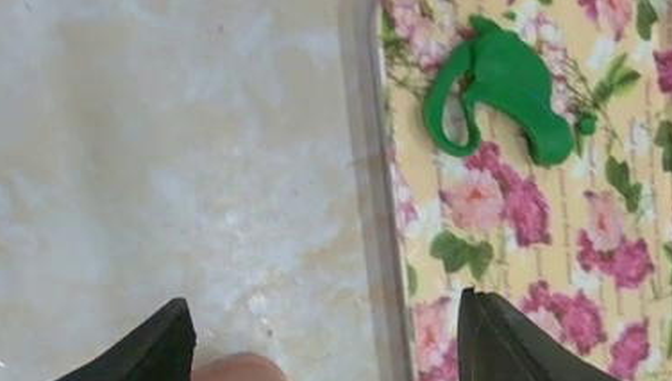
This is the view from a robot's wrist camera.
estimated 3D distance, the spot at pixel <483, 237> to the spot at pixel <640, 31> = 16.1 cm
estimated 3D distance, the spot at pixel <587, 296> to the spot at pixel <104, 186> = 25.7 cm
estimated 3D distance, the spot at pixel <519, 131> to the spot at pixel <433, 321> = 10.3 cm
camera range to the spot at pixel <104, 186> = 28.2 cm
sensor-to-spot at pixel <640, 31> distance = 43.1 cm
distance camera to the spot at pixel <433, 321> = 35.5 cm
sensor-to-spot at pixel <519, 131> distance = 38.1 cm
